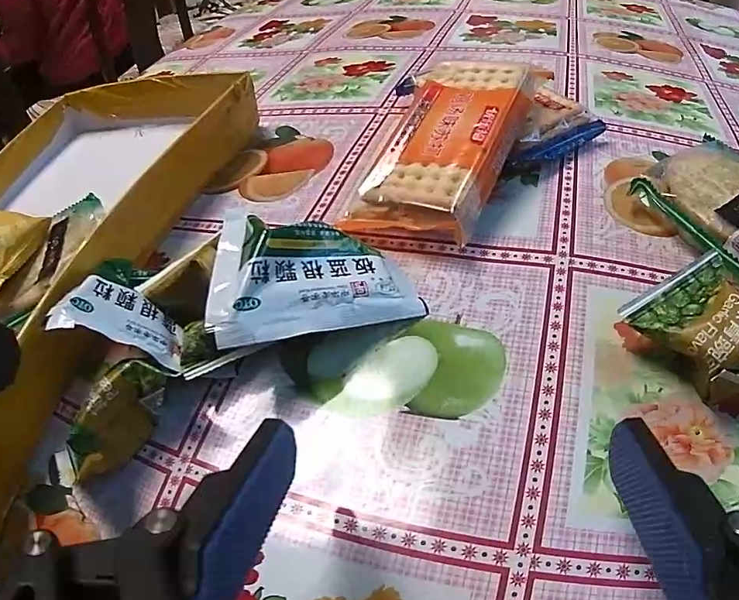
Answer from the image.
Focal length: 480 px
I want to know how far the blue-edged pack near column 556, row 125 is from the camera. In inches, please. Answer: I'd estimate 8.8 in.
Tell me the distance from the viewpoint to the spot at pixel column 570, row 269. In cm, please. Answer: 18.2 cm, roughly.
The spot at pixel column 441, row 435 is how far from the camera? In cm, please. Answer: The depth is 14.9 cm.
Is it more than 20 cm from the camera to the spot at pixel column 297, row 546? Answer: no
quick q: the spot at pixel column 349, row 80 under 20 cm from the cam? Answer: no
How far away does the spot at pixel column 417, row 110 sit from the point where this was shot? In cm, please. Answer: 22.7 cm or so.
